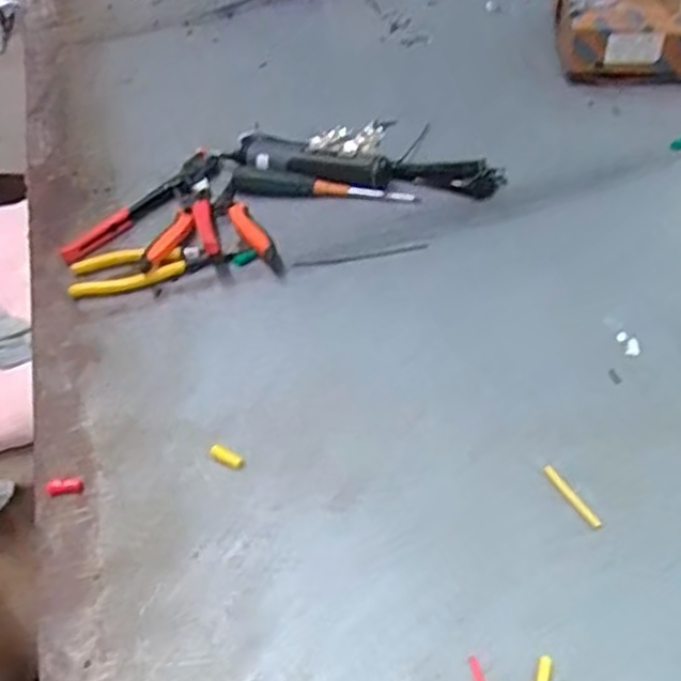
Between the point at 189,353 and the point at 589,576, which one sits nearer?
the point at 589,576

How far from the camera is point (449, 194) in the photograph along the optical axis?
2.427 feet

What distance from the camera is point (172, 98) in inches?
37.51

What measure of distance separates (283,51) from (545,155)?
0.40 m

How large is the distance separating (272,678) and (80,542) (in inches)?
6.25

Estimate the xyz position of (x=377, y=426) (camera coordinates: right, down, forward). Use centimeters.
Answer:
(2.6, 6.0, 53.7)

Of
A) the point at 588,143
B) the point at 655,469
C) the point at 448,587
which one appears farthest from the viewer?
the point at 588,143

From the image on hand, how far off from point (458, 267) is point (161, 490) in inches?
12.23

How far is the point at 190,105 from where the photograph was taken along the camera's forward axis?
946mm

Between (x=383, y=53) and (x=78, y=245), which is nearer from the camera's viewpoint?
(x=78, y=245)

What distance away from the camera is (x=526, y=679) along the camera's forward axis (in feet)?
1.37

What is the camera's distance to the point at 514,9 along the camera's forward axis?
1.05 metres

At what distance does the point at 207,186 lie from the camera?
74.7cm

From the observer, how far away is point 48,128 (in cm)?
90.0

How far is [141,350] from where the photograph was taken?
0.61 metres

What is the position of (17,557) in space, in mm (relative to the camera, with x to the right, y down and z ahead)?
(-373, 250, 873)

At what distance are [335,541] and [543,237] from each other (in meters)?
0.35

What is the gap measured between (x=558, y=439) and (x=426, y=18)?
28.37 inches

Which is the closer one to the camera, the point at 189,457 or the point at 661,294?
the point at 189,457

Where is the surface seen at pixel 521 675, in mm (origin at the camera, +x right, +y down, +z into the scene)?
(97, 180, 419)

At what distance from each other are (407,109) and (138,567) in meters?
0.58

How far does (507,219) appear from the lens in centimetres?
71.4

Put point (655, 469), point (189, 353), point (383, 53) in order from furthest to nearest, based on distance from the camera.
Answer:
point (383, 53), point (189, 353), point (655, 469)
